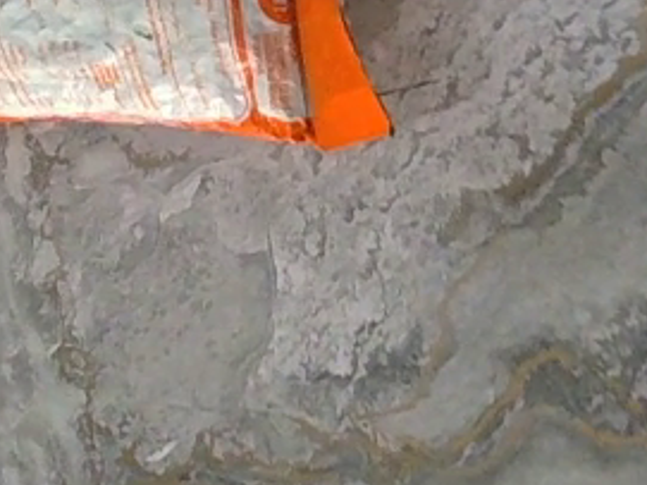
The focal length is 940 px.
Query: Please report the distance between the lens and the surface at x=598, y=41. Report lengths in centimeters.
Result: Around 14.6 centimeters.
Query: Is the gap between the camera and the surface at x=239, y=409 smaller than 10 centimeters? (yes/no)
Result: No
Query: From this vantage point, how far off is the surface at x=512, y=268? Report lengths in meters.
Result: It's 0.163 meters away.
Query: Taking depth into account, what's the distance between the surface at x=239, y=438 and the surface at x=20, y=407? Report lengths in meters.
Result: Somewhere around 0.062 meters.
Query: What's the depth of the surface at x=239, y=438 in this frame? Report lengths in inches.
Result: 7.8 inches.
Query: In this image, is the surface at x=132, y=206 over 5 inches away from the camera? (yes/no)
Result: Yes
